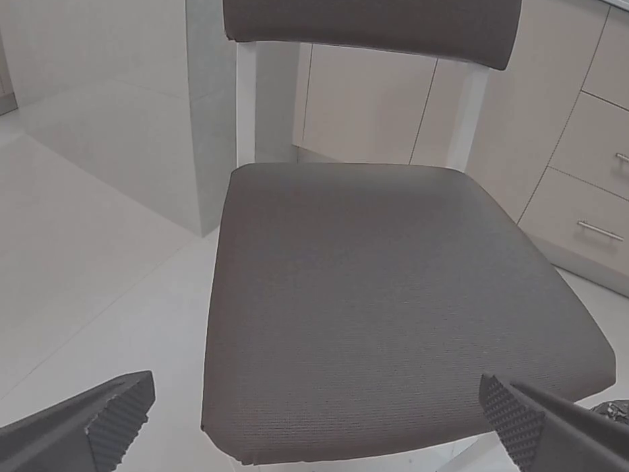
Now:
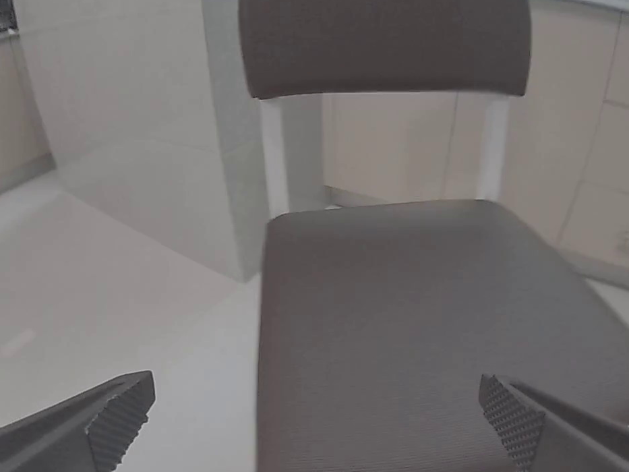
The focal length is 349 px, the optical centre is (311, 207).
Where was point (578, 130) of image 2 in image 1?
[552, 116]
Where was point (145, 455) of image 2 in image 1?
hidden
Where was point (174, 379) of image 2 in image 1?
[128, 331]
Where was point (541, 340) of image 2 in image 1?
[499, 310]
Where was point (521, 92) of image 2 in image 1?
[502, 67]
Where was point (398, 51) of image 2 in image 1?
[384, 8]
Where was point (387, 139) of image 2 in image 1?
[361, 104]
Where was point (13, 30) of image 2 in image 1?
out of view
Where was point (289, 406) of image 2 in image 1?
[241, 357]
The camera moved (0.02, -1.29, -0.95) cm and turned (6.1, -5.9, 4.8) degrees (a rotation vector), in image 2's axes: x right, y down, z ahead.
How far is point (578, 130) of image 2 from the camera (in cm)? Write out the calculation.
Same point in image 1: (552, 116)
Lens distortion: too large to triangulate
Depth ~ 74.4 cm
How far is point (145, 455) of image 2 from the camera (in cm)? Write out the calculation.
Same point in image 1: hidden, so can't triangulate
Depth ~ 55.0 cm
